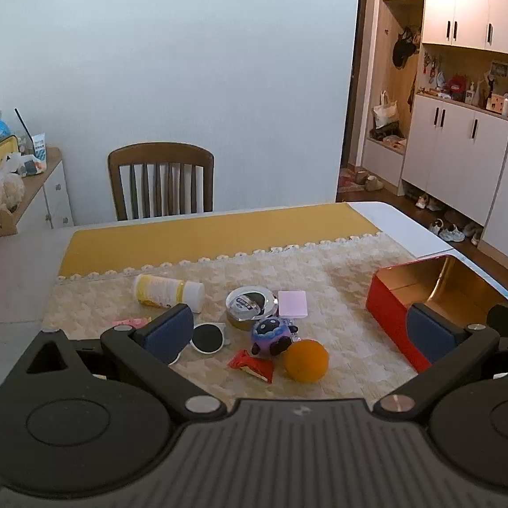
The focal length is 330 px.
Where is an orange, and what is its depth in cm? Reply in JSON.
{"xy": [304, 358], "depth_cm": 36.0}
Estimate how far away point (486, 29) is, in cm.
174.0
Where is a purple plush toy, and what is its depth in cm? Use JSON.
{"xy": [270, 335], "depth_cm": 38.6}
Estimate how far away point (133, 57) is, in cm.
101.4
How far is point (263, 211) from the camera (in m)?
0.773
